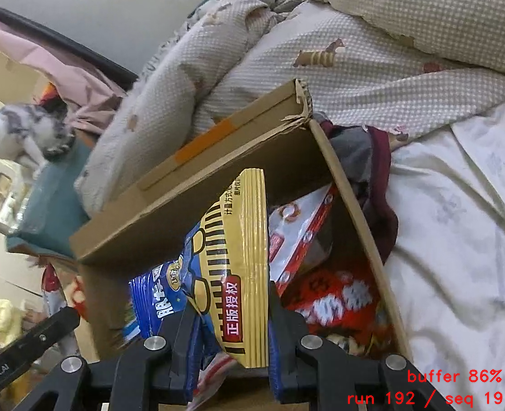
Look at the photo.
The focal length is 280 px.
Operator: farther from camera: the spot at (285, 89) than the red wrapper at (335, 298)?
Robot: Yes
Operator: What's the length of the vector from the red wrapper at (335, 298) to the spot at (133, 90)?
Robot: 116.4cm
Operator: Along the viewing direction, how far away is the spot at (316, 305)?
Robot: 18.6cm
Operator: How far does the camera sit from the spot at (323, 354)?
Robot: 7.0cm
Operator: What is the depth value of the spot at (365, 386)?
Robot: 6.2cm
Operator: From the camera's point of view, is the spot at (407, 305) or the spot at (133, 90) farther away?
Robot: The spot at (133, 90)
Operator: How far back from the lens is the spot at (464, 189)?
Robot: 20.6cm
